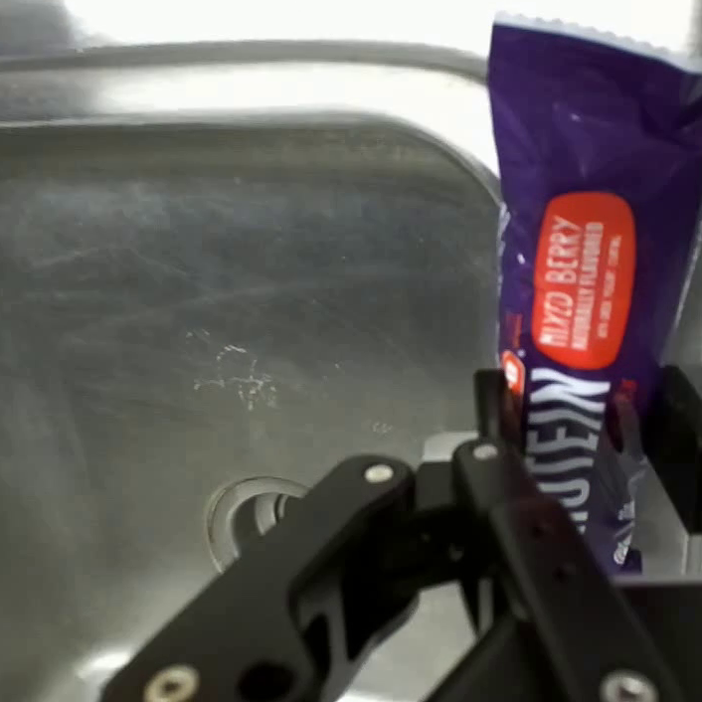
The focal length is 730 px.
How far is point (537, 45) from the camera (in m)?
0.120
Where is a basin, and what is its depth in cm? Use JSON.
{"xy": [150, 236], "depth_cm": 36.7}
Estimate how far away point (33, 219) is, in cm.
37.4
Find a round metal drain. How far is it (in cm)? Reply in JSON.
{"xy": [248, 504], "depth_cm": 45.4}
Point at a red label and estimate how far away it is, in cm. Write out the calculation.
Location: (584, 272)
Opposite edges: (535, 274), (631, 285)
Apparent size = √((631 − 535)² + (285 − 274)²) = 97 px
Actual size ≈ 1.8 cm
Depth = focal length × actual size ÷ apparent size = 730 × 1.8 ÷ 97 = 13.5 cm
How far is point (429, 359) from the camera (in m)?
0.362
